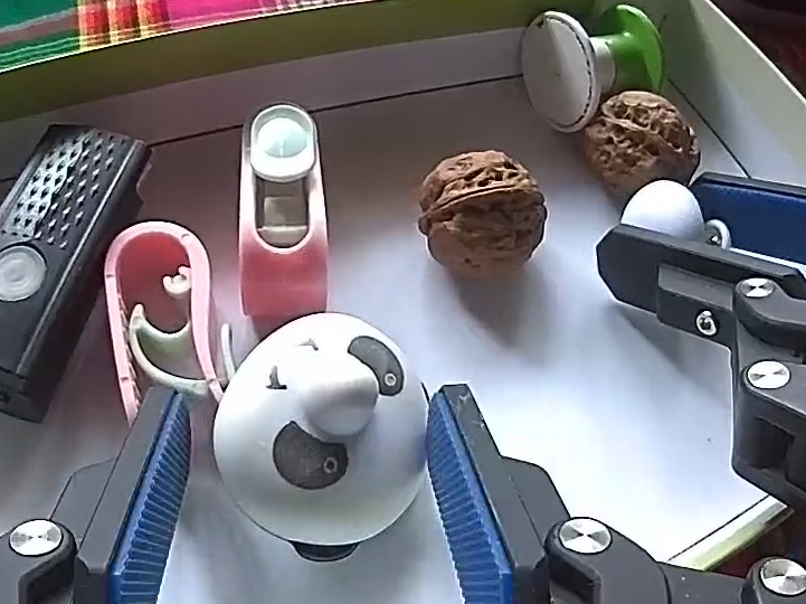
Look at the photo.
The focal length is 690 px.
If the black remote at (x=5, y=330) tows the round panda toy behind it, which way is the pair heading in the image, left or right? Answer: Left.
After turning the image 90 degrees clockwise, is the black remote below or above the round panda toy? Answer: Above.
